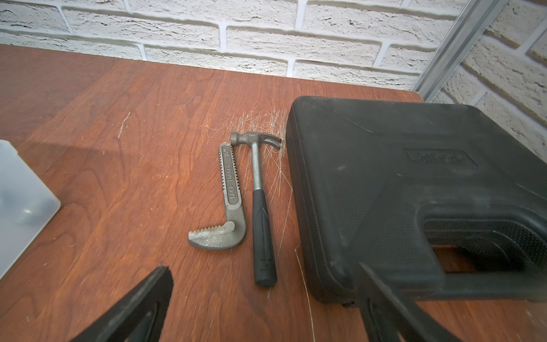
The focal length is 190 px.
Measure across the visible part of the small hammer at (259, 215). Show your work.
Physical span ≈ 15.9 cm
Edges: (255, 132), (263, 286)
Apparent span = √((263 − 255)² + (286 − 132)²) = 154 px
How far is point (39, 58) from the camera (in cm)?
37.1
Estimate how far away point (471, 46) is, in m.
0.345
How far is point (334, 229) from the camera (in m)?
0.122
